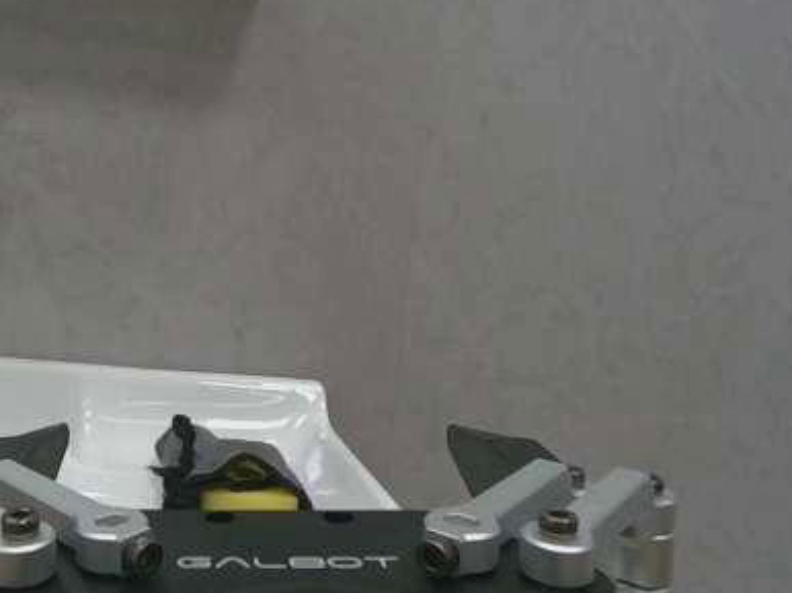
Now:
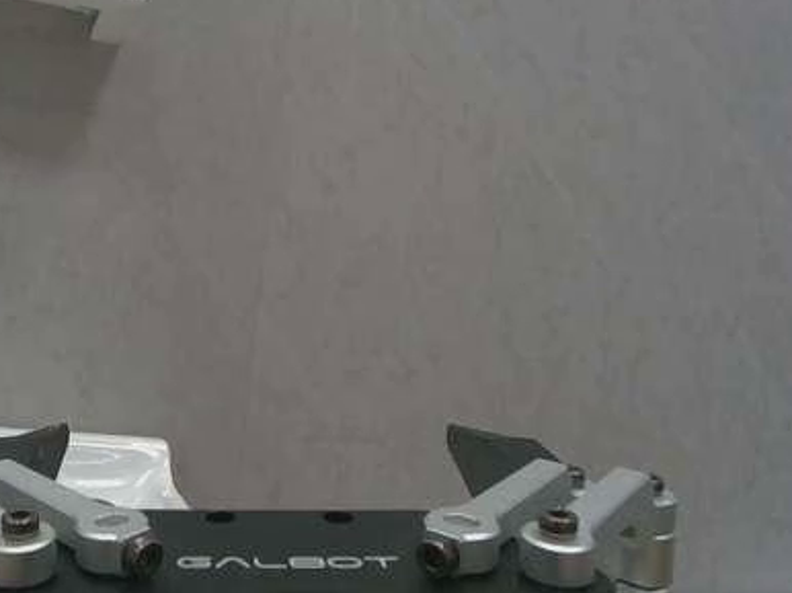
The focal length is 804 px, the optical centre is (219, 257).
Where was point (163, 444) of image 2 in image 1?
[318, 385]
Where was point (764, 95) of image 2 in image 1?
out of view
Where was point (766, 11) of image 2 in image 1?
out of view
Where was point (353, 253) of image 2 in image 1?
[513, 188]
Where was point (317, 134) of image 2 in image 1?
[473, 63]
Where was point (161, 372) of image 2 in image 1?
[314, 314]
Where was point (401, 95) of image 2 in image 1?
[565, 15]
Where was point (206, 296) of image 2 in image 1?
[358, 236]
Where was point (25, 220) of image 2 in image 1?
[176, 165]
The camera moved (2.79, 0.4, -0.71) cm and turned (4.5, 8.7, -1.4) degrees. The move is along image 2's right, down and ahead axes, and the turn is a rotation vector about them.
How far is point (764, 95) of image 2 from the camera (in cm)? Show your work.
Match in image 1: out of view, so can't triangulate
Depth ≈ 87.6 cm
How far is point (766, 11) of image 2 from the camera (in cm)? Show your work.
Match in image 1: out of view, so can't triangulate
Depth ≈ 86.2 cm
